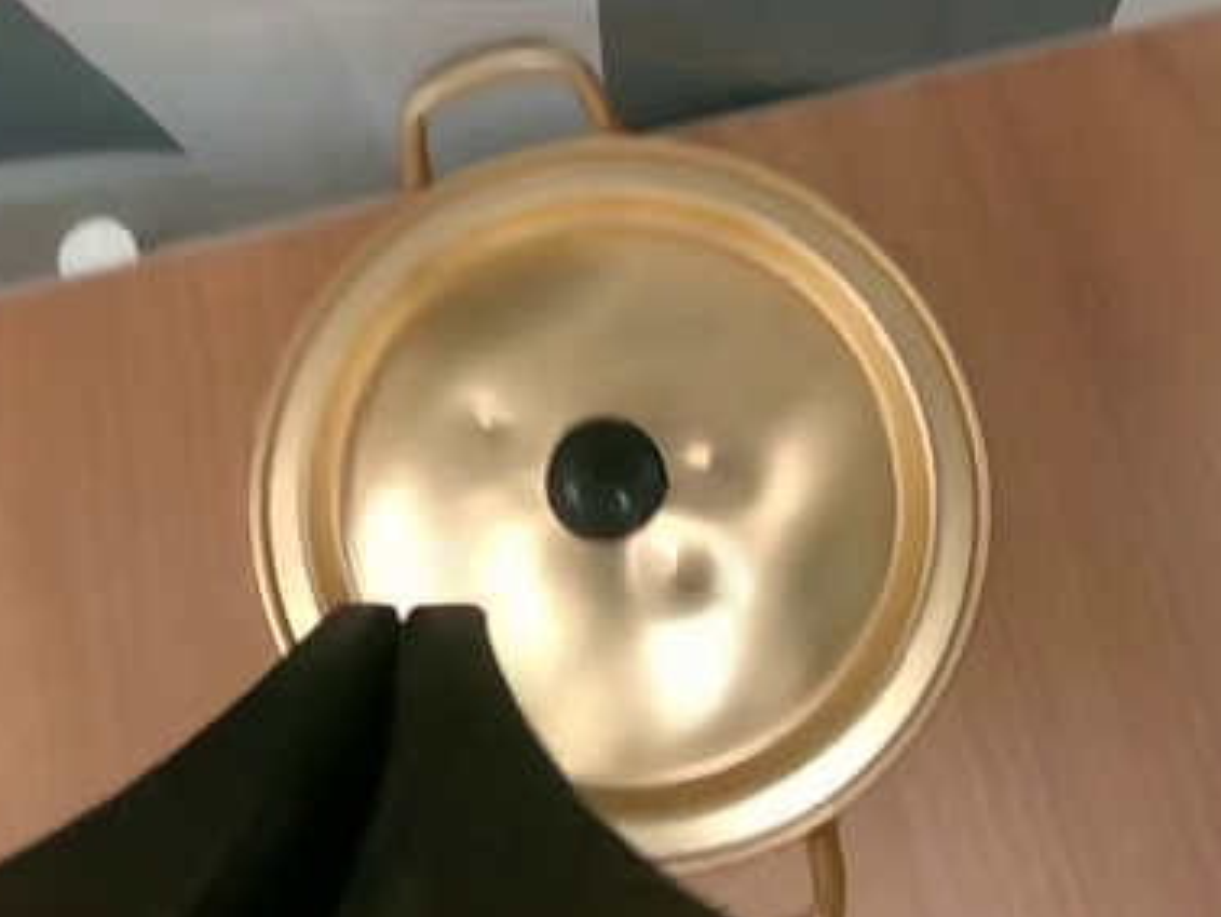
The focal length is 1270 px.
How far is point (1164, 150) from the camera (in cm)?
37.7
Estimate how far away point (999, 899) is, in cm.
33.2
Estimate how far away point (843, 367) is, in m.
0.304
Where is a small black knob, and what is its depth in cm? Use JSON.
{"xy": [604, 477], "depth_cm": 27.0}
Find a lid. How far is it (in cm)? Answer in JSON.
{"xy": [626, 406], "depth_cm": 29.8}
